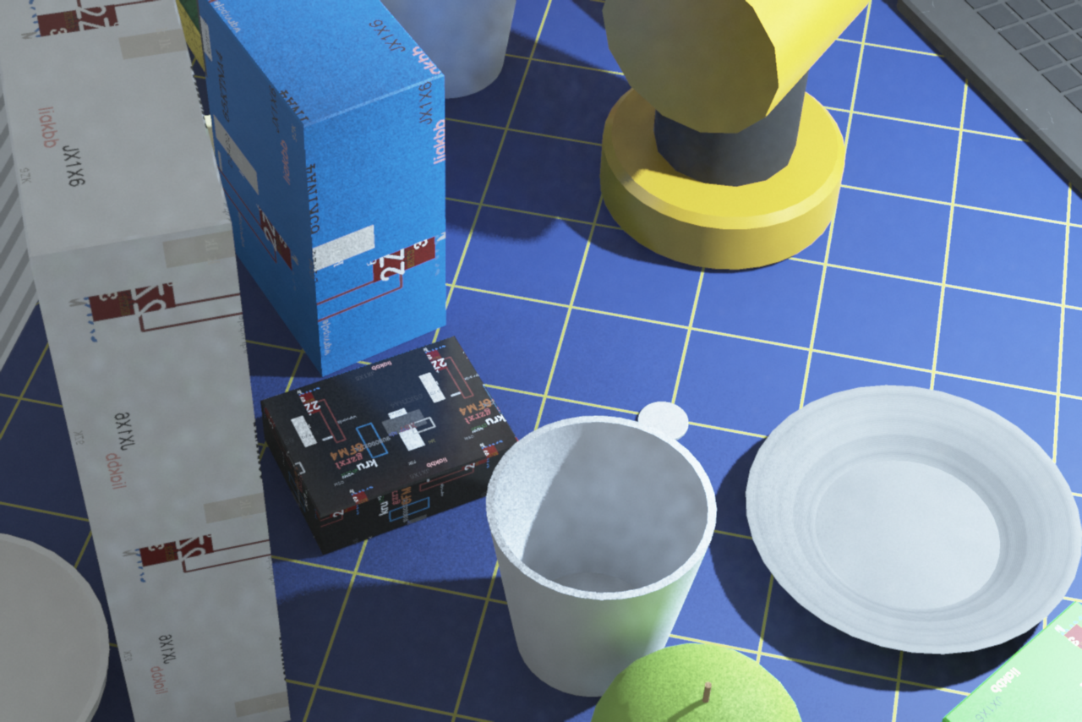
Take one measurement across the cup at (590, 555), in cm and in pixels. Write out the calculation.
Real size ~ 8.2 cm
Endpoints: (501, 577), (713, 527)
Size in pixels = sqrt((713 - 501)**2 + (577 - 527)**2) = 218 px
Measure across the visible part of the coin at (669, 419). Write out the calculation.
Real size ~ 2.1 cm
Endpoints: (645, 407), (687, 428)
Size in pixels = sqrt((687 - 645)**2 + (428 - 407)**2) = 47 px
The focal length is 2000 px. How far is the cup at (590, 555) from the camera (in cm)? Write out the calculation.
Distance from the camera = focal length * real size / size in pixels = 2000 * 8.2 / 218 = 75.2 cm
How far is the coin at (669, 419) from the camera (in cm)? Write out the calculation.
Distance from the camera = focal length * real size / size in pixels = 2000 * 2.1 / 47 = 89.4 cm
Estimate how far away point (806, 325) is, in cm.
94.3
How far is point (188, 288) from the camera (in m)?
0.601
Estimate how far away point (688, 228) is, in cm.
94.5
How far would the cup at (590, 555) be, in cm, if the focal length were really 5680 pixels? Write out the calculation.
Distance from the camera = focal length * real size / size in pixels = 5680 * 8.2 / 218 = 213.7 cm
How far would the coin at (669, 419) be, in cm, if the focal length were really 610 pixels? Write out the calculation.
Distance from the camera = focal length * real size / size in pixels = 610 * 2.1 / 47 = 27.3 cm
